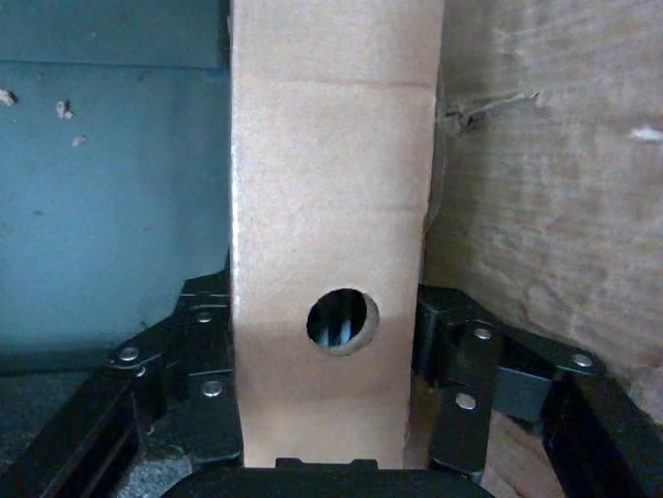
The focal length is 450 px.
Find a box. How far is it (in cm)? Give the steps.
Pixel: (334, 240)
Opposite edges: (232, 232), (423, 234)
Size in pixels = sqrt((423 - 232)^2 + (234 - 232)^2) = 191 px
True size: about 5.2 cm
Depth = focal length * true size / size in pixels = 450 * 5.2 / 191 = 12.3 cm
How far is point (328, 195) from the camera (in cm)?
11.9
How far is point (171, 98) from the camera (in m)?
0.246
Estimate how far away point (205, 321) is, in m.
0.119
